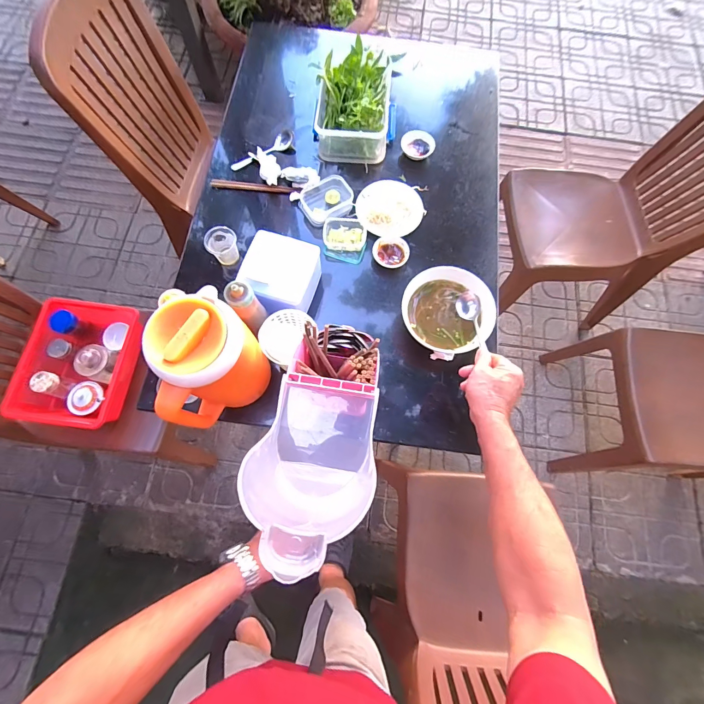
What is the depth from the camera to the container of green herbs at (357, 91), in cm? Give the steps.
Edge pixels: (357, 35), (350, 163)
True span parallel to the image plane ≈ 30.5 cm
Span in pixels = √((357 − 350)² + (163 − 35)²) = 128 px
Focal length ≈ 350 px
Distance = focal length × true span ÷ span in pixels = 350 × 30.5 ÷ 128 = 83.4 cm
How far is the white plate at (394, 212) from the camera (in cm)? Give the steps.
Edge pixels: (355, 210), (425, 210)
True span parallel to the image plane ≈ 15.8 cm
Span in pixels = 425 − 355 = 70 px
Distance = focal length × true span ÷ span in pixels = 350 × 15.8 ÷ 70 = 79.0 cm
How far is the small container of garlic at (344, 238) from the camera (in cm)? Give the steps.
Edge pixels: (344, 217), (344, 262)
True span parallel to the image plane ≈ 9.9 cm
Span in pixels = 262 − 217 = 45 px
Distance = focal length × true span ÷ span in pixels = 350 × 9.9 ÷ 45 = 77.0 cm
